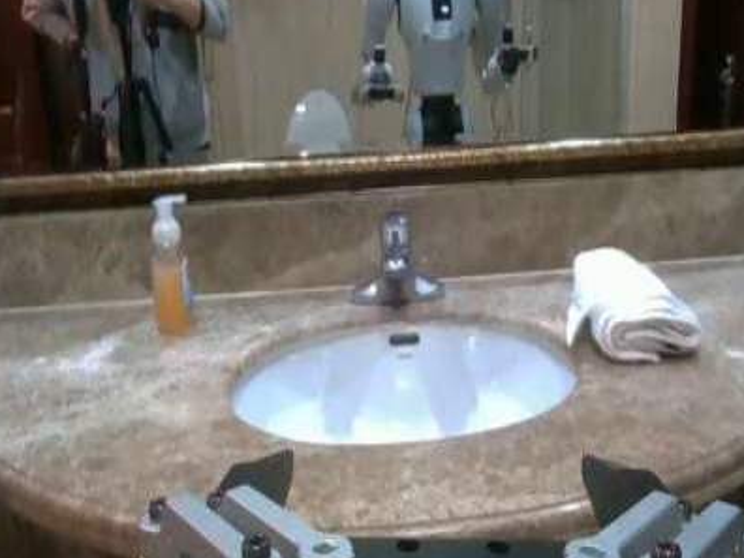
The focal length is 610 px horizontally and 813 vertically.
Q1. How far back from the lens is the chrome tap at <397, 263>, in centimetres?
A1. The camera is 81.8 centimetres from the chrome tap at <397, 263>.

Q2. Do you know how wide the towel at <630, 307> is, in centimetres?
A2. 14.6 centimetres

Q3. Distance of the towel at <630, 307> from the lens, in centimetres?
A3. Its depth is about 69.5 centimetres.

